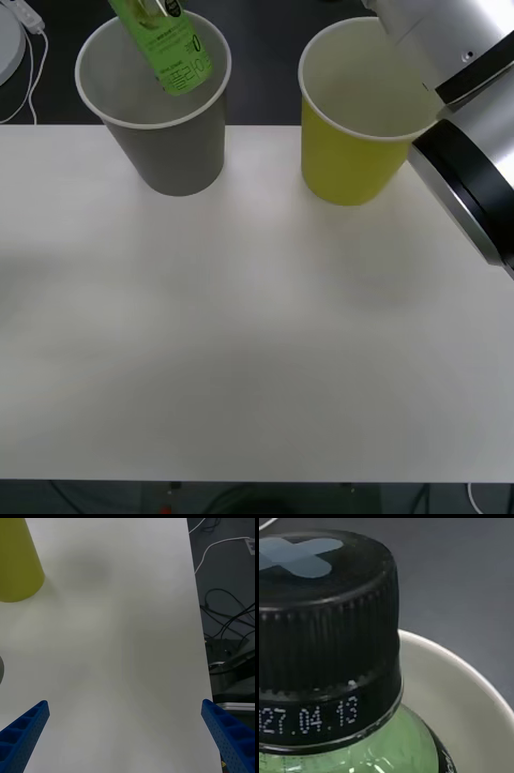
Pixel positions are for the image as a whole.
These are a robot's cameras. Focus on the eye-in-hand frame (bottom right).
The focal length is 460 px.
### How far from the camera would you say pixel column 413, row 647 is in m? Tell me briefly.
The depth is 0.28 meters.

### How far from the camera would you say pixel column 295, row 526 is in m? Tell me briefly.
The depth is 1.39 meters.

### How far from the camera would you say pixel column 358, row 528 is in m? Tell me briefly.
The depth is 1.40 meters.

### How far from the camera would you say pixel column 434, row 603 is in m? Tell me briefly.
The depth is 1.33 meters.

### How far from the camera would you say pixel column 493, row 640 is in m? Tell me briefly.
The depth is 1.30 meters.

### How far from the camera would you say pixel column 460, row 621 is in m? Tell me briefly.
The depth is 1.31 meters.

